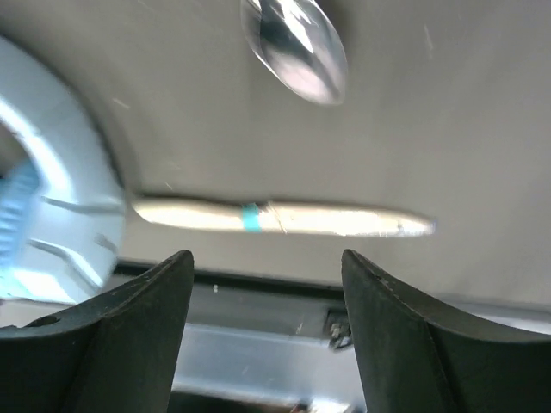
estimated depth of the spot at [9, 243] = 0.186m
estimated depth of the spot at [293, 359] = 0.568m
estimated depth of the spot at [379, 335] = 0.098m
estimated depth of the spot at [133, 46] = 0.171m
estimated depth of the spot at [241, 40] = 0.163m
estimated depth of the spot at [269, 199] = 0.251m
